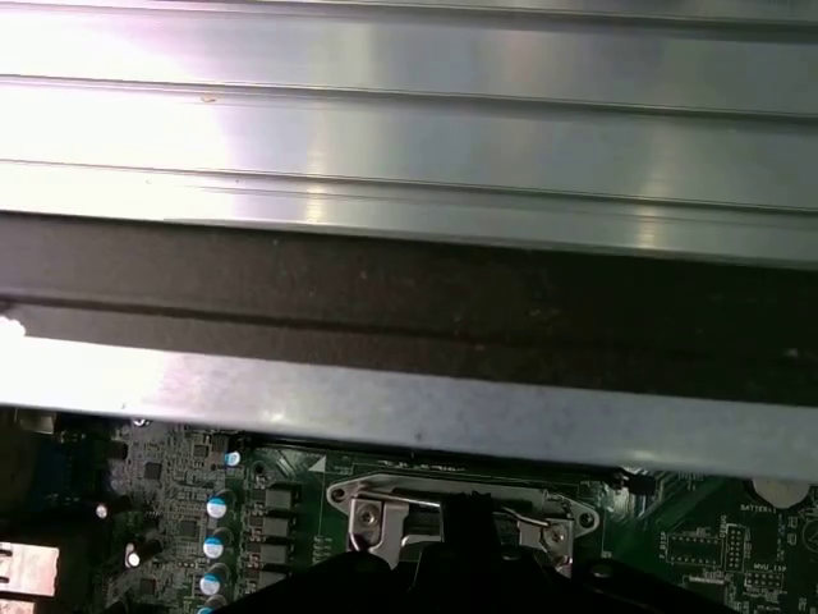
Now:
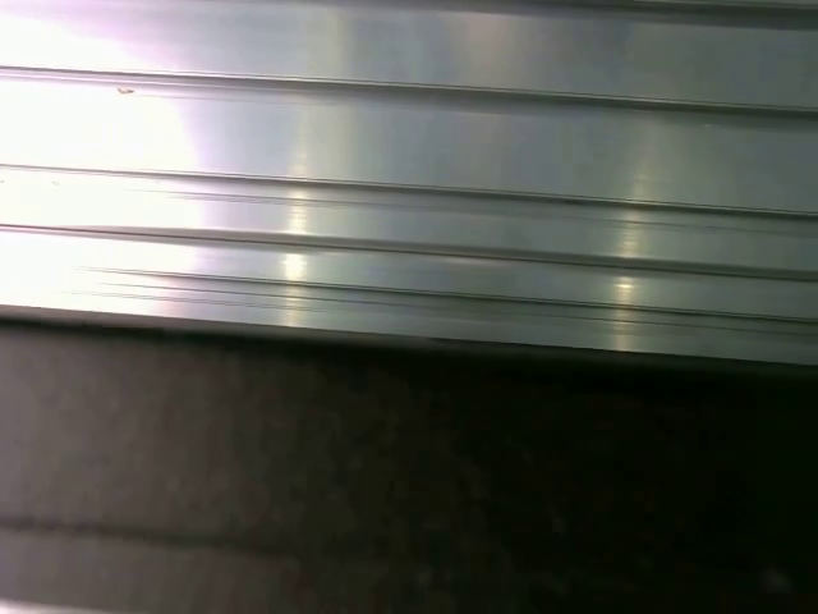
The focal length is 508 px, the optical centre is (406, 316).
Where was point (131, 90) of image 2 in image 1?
[212, 99]
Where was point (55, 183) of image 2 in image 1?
[147, 182]
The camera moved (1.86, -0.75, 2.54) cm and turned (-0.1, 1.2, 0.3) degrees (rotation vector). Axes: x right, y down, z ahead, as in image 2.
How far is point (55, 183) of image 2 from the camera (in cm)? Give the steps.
Match in image 1: (147, 182)
Lens distortion: small
Corrected for the turn = (147, 182) rotated by (0.1, -1.2, -0.3) degrees = (133, 181)
Disparity in x = 133 - 55 = 78 px
Pixels from centre = 133 - 406 = -273 px
Depth = (focal length · move right - pixels from centre · move ahead) / disparity = (508 · 1.86 - (-273) · 2.54) / 78 = (944.88 - (-693.42)) / 78 = 1638.3 / 78 = 21.0 cm
